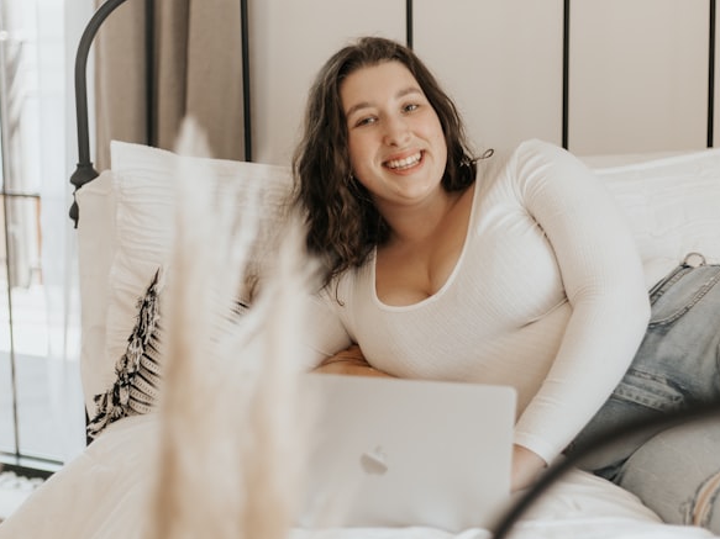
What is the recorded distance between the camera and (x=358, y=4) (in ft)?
8.81

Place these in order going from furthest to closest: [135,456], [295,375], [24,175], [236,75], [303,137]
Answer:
[24,175] → [236,75] → [303,137] → [135,456] → [295,375]

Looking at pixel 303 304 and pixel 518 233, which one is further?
pixel 518 233

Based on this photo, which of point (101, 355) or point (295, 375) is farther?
point (101, 355)

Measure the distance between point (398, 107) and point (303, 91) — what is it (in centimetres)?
82

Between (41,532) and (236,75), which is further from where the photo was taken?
(236,75)

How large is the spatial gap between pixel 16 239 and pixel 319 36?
3.34 feet

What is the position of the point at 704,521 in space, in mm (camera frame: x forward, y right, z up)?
(1438, 404, -295)

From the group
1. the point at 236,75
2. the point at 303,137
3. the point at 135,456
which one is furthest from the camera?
the point at 236,75

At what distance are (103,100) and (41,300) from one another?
76cm

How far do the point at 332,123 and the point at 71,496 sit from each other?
2.29ft

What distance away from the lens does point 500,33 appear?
2.59 metres

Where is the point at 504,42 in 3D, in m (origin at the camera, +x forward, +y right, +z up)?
(2.59, 0.30, 0.47)

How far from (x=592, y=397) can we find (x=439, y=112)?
58 centimetres

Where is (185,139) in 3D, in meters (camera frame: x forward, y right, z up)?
(0.42, -0.06, 0.04)

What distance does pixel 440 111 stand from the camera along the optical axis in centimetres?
201

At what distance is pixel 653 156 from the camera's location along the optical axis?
2198mm

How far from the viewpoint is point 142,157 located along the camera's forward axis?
218 centimetres

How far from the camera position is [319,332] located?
192cm

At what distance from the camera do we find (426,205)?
1.96m

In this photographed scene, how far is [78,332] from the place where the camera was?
2.92 meters

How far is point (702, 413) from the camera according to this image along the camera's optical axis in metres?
0.57

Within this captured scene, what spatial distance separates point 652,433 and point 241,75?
1415 mm
